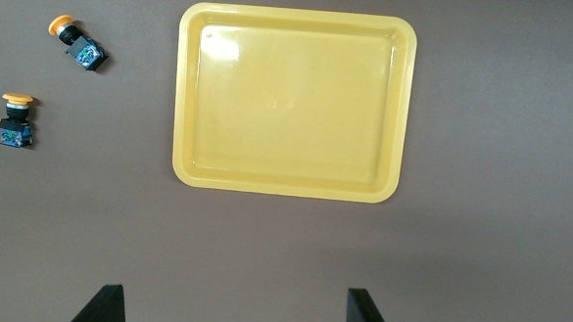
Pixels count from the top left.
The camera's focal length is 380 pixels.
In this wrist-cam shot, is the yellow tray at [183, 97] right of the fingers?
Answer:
Nope.
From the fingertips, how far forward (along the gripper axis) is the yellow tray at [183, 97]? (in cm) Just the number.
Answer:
40.5
